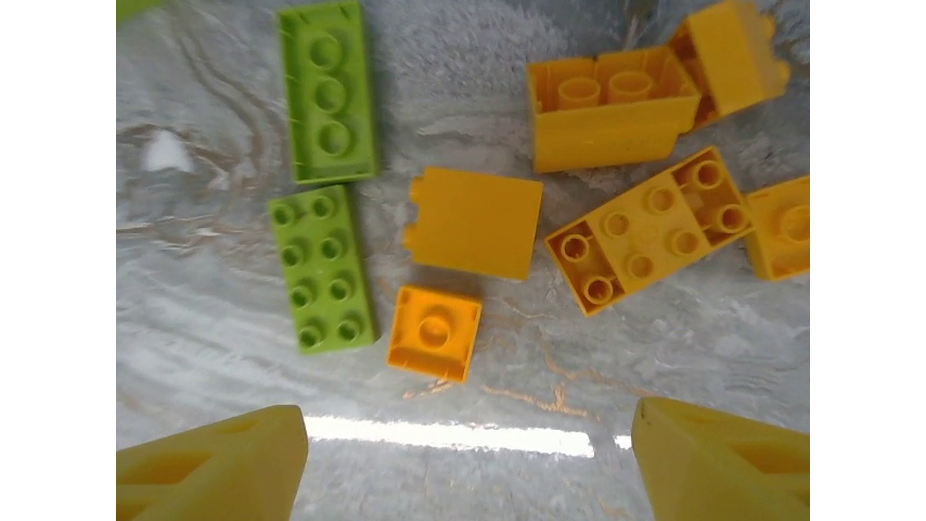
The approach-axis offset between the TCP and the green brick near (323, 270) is 7.8 cm.
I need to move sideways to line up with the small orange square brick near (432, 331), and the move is 1.3 cm to the left.
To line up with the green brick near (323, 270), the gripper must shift left.
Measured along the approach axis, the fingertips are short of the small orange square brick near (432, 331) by 6.6 cm.
